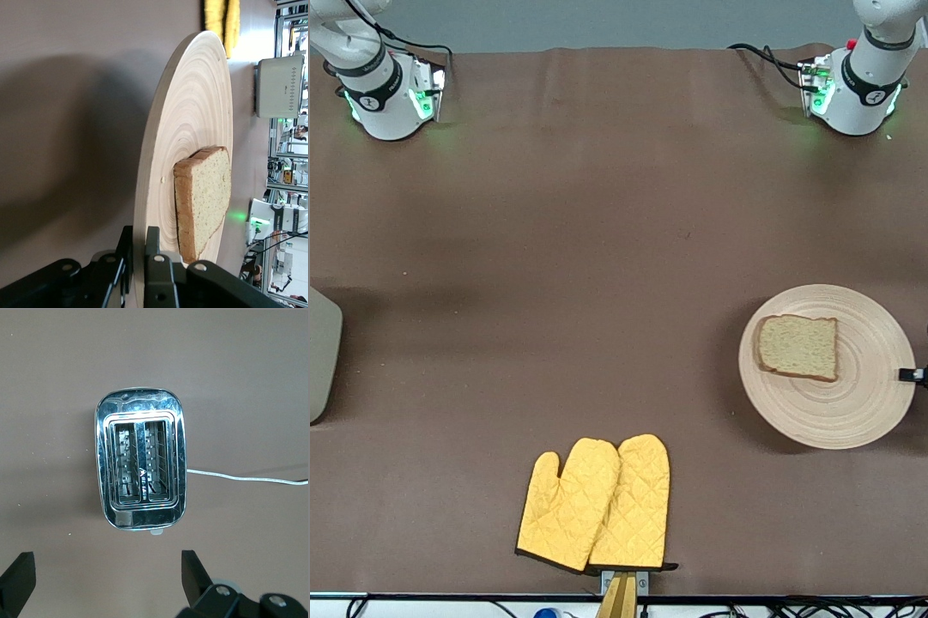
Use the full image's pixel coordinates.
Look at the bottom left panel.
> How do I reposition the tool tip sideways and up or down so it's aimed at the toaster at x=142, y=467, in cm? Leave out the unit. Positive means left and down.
[-4.4, -2.3]
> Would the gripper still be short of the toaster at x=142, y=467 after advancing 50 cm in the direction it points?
No
